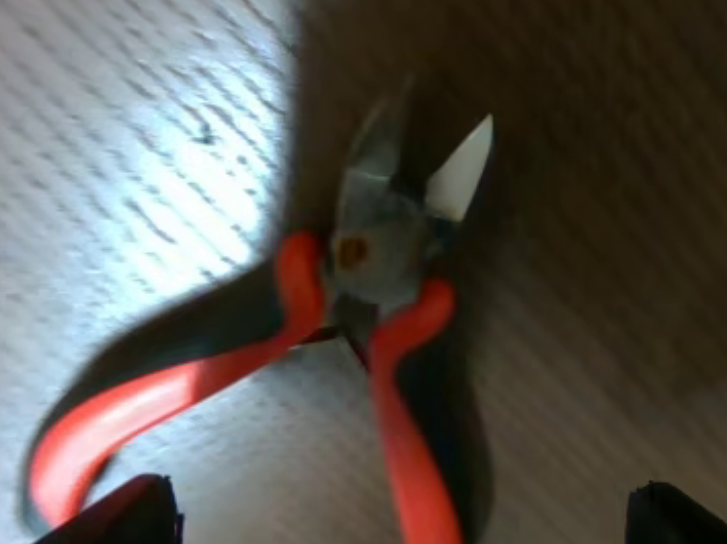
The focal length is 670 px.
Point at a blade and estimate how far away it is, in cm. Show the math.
Location: (452, 185)
Endpoints: (437, 217), (481, 122)
Apparent span = √((481 − 437)² + (217 − 122)²) = 105 px
True span ≈ 1.3 cm
Depth = focal length × true span / apparent span = 670 × 1.3 / 105 = 8.3 cm
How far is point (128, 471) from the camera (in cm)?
12.5
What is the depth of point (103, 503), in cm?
8.1
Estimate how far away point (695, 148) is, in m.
0.085
